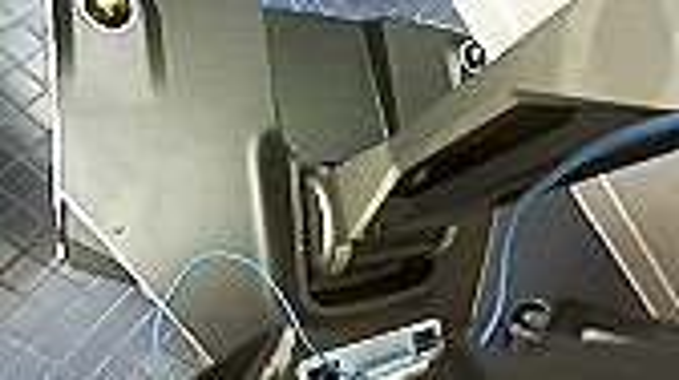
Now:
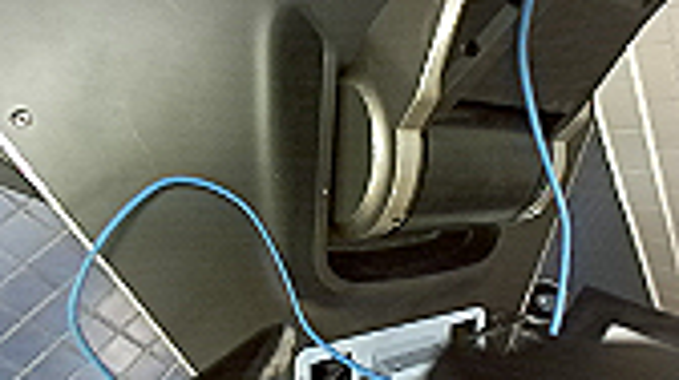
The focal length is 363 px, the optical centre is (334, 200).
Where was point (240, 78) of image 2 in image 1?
[240, 184]
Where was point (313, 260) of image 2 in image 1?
[299, 295]
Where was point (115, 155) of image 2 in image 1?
[170, 243]
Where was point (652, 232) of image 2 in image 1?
[623, 241]
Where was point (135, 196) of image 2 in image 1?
[184, 267]
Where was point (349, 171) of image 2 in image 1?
[314, 234]
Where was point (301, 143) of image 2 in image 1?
[282, 220]
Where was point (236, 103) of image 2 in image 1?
[239, 200]
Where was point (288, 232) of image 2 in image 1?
[281, 277]
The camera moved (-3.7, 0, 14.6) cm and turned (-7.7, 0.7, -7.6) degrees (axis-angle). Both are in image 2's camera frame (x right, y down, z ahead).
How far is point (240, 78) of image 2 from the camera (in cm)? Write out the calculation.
In image 1: (240, 184)
Lens distortion: small
With the camera's turn undone = (240, 184) rotated by (7.7, -0.7, 7.6) degrees = (240, 122)
Disparity in y = 122 - 78 = 44 px
Pixels from centre = 122 - 200 = -78 px
Depth = (focal length · move down - pixels from centre · move ahead) / disparity = (363 · 0 - (-78) · 14.6) / 44 = (0 - (-1138.8)) / 44 = 1138.8 / 44 = 25.9 cm
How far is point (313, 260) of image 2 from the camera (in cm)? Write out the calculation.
In image 1: (299, 295)
Lens distortion: small
With the camera's turn undone = (299, 295) rotated by (7.7, -0.7, 7.6) degrees = (287, 239)
Disparity in x = 287 - 313 = -26 px
Pixels from centre = 287 - 334 = -47 px
Depth = (focal length · move right - pixels from centre · move ahead) / disparity = (363 · (-3.7) - (-47) · 14.6) / (-26) = (-1343.1 - (-686.2)) / (-26) = -656.9 / (-26) = 25.3 cm
